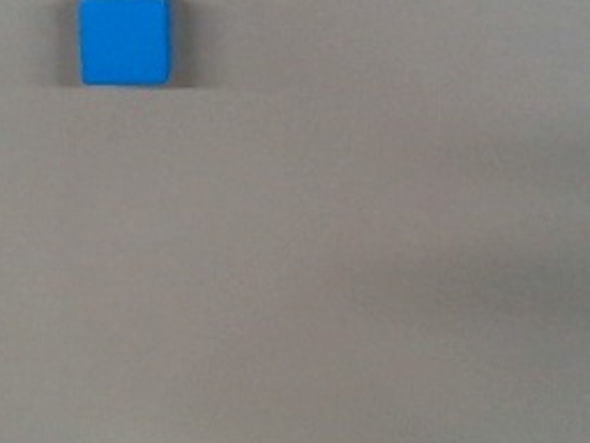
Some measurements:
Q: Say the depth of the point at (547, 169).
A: I'd estimate 584 millimeters.
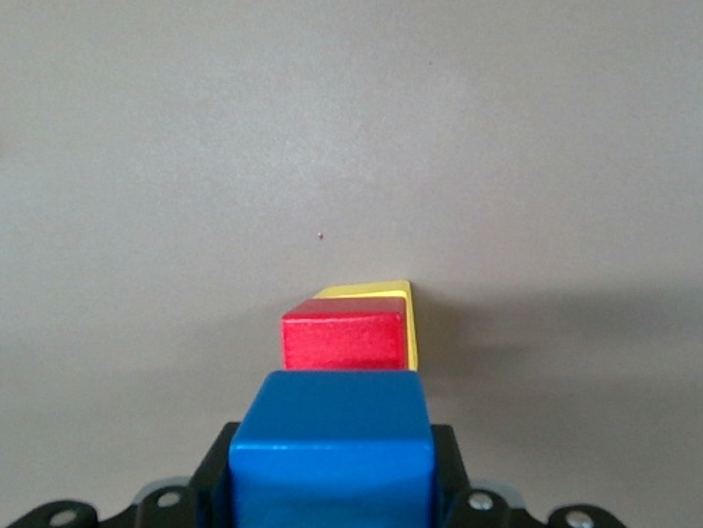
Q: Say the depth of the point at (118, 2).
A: I'd estimate 324 millimeters.
